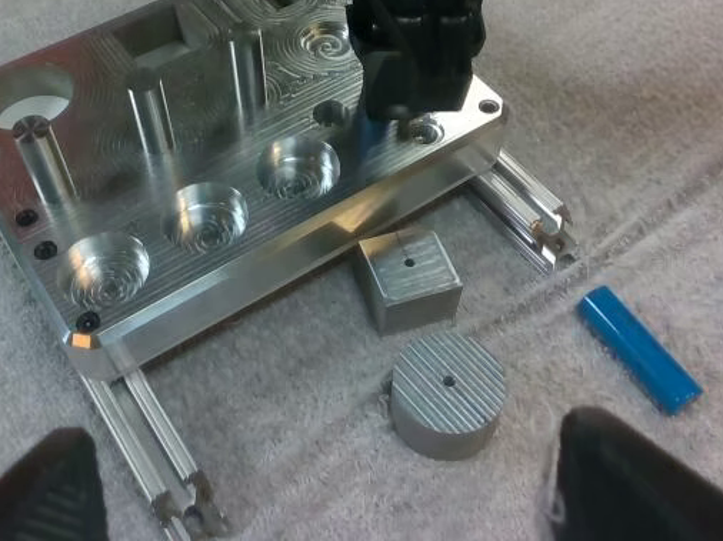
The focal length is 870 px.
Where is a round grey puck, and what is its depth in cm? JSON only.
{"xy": [446, 388], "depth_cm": 37.9}
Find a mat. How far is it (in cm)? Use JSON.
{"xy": [675, 70], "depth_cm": 53.2}
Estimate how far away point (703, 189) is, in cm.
47.6
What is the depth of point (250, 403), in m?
0.409
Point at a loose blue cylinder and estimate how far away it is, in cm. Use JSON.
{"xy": [635, 349], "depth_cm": 40.4}
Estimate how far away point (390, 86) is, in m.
0.379
